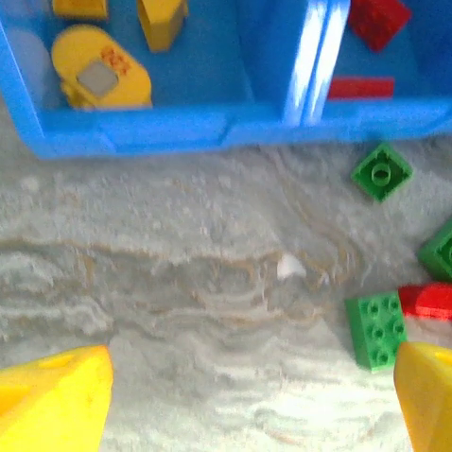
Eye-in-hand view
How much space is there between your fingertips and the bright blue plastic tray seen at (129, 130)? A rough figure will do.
6 inches
